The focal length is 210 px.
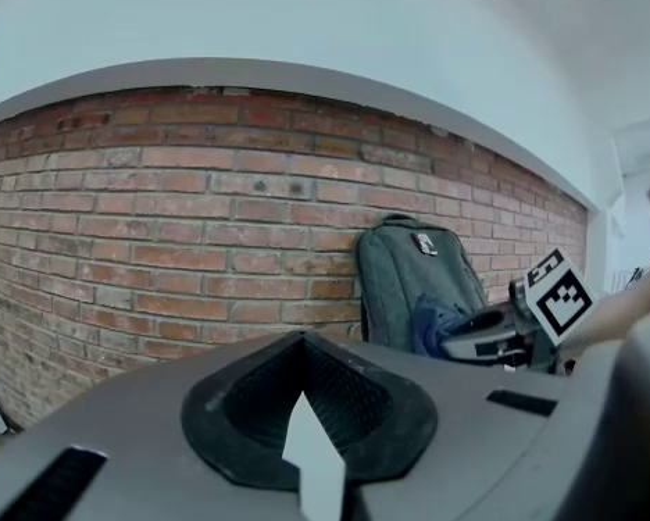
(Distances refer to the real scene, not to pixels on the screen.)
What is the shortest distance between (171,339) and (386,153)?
723mm

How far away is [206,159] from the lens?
388 millimetres

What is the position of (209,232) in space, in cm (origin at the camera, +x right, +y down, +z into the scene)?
(-25.4, -5.7, 41.1)

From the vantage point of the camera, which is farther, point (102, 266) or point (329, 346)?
point (102, 266)

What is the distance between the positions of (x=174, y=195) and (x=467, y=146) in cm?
89.7

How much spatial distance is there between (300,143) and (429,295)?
42.0 cm

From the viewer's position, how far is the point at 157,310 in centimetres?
39.4

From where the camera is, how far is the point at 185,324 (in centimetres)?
41.7

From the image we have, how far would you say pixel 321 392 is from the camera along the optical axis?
0.099 metres

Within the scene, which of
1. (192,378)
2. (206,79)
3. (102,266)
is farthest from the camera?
(102,266)

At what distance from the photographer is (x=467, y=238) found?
2.052ft

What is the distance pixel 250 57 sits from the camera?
0.263 meters

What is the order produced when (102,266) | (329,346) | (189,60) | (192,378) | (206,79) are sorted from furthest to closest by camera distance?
1. (102,266)
2. (206,79)
3. (189,60)
4. (329,346)
5. (192,378)

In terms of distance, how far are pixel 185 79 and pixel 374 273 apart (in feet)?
1.874

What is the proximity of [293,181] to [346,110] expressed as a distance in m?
0.247

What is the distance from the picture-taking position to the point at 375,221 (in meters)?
0.522

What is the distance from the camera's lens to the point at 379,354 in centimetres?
9.2

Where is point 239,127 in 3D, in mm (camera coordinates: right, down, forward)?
(-193, -310, 398)

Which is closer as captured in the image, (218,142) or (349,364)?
(349,364)

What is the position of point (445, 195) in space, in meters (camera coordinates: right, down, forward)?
(0.369, -0.187, 0.582)

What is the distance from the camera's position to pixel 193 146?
1.228ft

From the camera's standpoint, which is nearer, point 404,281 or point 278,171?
point 404,281

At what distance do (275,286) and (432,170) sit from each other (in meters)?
0.549
